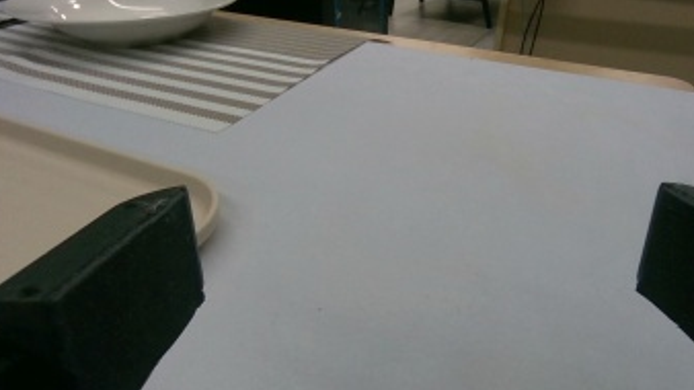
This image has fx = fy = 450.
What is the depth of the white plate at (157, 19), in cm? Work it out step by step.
Real size ≈ 17.7 cm
Opposite edges: (5, 11), (212, 11)
Size in the image = 212 − 5 = 207 px
Depth = focal length × real size / size in the image = 450 × 17.7 / 207 = 38.5 cm
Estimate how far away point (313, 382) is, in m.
0.146
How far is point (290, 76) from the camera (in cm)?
36.4
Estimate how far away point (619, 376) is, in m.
0.147
